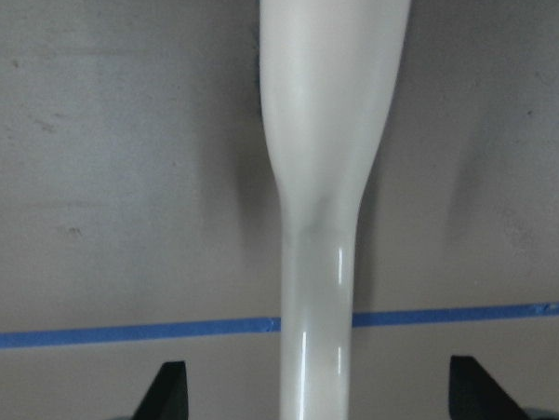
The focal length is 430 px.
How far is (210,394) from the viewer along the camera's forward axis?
264mm

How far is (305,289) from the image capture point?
190mm

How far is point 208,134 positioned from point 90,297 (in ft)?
0.37

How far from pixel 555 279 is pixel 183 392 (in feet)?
0.75

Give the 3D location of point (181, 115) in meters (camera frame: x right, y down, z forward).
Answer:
(-0.042, -0.041, 0.189)

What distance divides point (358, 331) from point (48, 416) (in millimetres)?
193

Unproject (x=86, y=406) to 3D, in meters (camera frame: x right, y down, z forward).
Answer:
(-0.116, 0.118, 0.259)

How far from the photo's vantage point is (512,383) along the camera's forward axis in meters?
0.29

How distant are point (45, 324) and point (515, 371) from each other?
0.951ft

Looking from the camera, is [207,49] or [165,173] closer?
[207,49]

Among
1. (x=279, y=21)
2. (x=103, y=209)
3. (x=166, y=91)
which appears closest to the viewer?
(x=279, y=21)

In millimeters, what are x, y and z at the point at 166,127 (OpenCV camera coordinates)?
(-50, -37, 192)

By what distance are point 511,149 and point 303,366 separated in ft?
0.49

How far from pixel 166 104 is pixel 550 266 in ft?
0.75

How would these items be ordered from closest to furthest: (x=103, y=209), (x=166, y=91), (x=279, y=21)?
1. (x=279, y=21)
2. (x=166, y=91)
3. (x=103, y=209)

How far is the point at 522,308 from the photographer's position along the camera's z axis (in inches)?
10.33

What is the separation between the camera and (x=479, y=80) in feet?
0.66

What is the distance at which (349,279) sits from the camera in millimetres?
196

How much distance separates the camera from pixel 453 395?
14.2 cm

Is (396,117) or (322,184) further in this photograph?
(396,117)

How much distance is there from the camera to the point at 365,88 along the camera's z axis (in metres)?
0.17

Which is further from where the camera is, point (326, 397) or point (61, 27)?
point (326, 397)

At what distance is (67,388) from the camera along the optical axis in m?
0.25
